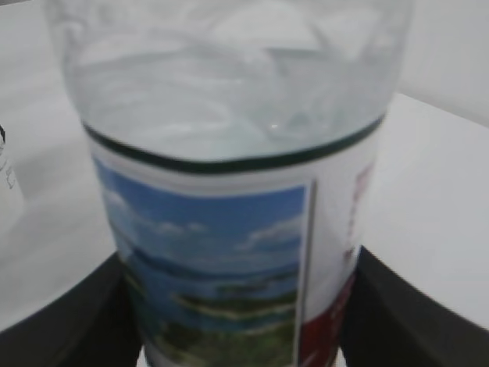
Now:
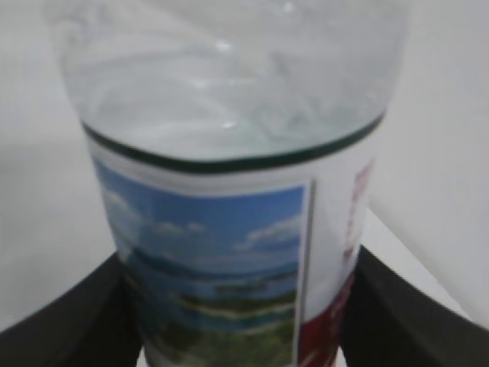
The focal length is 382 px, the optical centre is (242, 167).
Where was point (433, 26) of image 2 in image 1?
out of view
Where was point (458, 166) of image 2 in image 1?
out of view
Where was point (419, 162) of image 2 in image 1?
[467, 45]
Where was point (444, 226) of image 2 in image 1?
out of view
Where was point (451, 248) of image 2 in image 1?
out of view
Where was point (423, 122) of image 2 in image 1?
[456, 4]
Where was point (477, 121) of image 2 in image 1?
out of view
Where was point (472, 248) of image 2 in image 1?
out of view
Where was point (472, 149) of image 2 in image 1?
out of view
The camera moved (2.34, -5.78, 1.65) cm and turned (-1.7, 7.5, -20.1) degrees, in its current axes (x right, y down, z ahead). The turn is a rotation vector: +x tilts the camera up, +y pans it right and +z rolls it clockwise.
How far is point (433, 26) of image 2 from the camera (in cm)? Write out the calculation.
Same point in image 1: out of view, so can't triangulate
Depth ≈ 39.3 cm
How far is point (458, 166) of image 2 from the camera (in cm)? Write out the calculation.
Same point in image 1: out of view, so can't triangulate
Depth ≈ 40.0 cm
